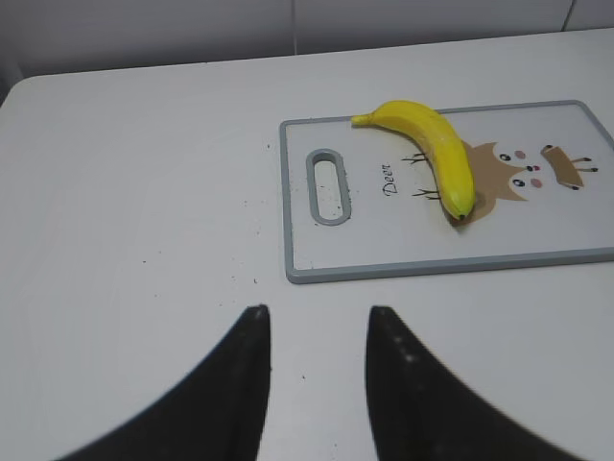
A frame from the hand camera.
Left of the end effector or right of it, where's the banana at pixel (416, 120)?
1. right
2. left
1.

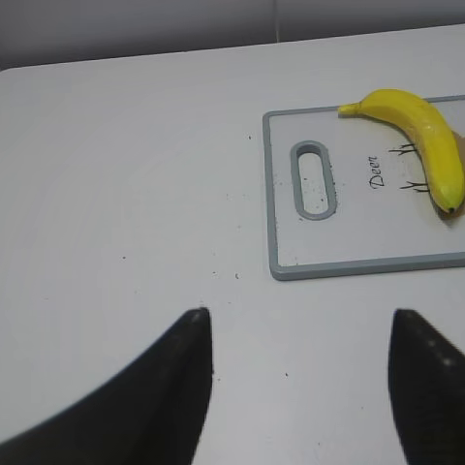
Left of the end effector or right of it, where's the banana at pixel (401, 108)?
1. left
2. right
2.

